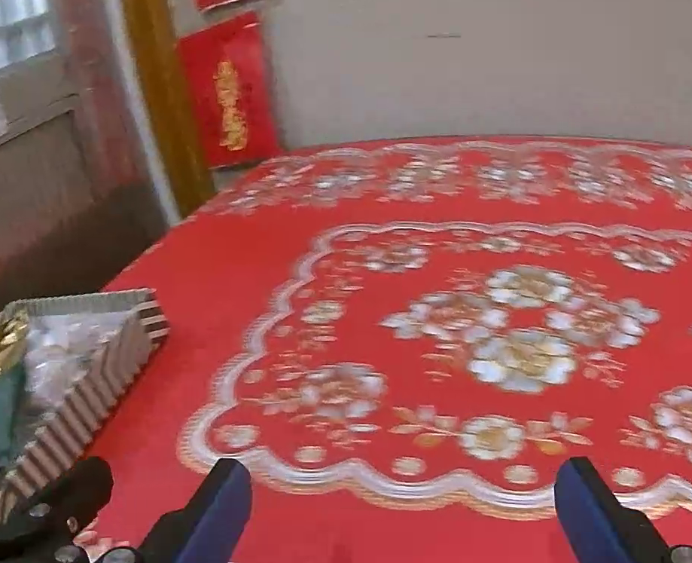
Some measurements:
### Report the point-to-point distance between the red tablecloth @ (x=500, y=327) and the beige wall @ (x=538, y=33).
Around 50.2 cm.

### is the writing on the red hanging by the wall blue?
No, the marking on the red hanging is gold.

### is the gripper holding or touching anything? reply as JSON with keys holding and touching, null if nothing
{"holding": null, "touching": null}

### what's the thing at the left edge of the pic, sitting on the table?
open striped box with items inside

